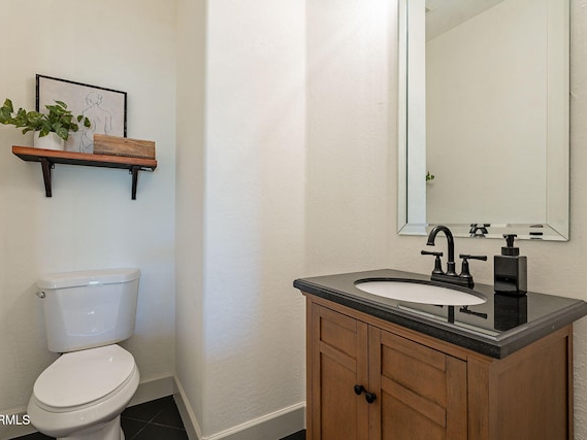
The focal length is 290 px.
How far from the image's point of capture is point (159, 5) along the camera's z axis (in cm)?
186

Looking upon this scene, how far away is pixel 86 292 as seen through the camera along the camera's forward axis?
1.47 meters

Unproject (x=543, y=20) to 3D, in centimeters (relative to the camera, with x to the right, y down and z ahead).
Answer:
(75, -60, 90)

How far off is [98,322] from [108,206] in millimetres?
652

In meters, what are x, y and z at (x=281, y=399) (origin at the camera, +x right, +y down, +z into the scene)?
(-0.06, 0.92, 1.50)

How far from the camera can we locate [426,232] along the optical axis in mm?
1198

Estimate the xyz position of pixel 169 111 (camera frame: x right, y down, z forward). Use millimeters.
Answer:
(-807, -704, 1891)

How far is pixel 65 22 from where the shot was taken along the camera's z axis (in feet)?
5.27

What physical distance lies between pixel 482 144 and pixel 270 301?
112cm

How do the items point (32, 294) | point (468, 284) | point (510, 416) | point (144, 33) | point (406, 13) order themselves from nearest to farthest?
point (510, 416), point (468, 284), point (406, 13), point (32, 294), point (144, 33)

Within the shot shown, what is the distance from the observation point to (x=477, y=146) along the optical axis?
107 cm

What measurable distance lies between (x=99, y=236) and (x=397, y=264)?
5.36 feet

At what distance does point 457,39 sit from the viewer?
1.13m

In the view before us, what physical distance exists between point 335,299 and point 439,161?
71 cm

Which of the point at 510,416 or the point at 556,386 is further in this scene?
the point at 556,386

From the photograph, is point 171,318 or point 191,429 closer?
point 191,429

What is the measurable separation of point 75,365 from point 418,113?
1.86 m

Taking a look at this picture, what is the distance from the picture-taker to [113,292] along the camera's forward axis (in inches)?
60.4

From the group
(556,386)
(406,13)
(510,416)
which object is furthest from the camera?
(406,13)

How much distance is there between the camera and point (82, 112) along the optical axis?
1630 mm

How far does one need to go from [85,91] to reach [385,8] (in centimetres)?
164

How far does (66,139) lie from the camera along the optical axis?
1473mm
